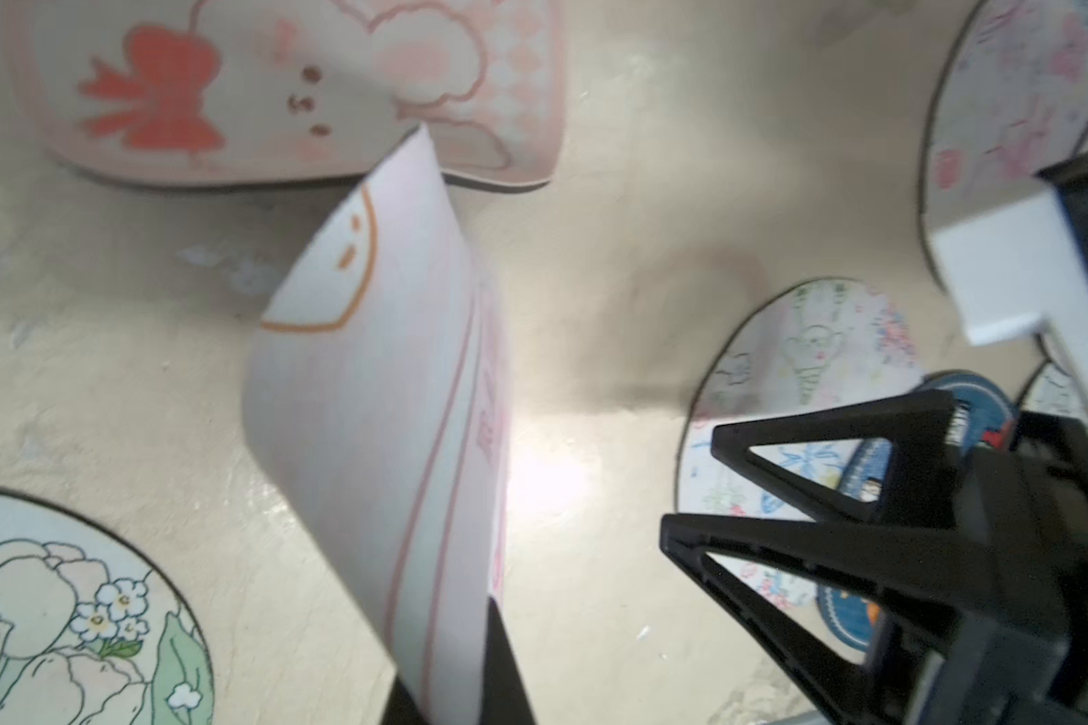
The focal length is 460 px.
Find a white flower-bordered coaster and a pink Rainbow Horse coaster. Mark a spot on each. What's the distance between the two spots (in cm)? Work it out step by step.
White flower-bordered coaster: at (26, 665), depth ≈ 16.7 cm
Pink Rainbow Horse coaster: at (227, 73), depth ≈ 14.8 cm
Difference across the image ≈ 20.8 cm
Depth difference = 16.7 - 14.8 = 1.9 cm
Distance = √(difference across the image² + depth difference²) = √(20.8² + 1.9²) = 20.9 cm
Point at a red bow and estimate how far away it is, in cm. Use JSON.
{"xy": [171, 59], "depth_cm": 14.3}
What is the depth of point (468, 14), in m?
0.16
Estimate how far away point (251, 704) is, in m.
0.19
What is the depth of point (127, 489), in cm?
16.6
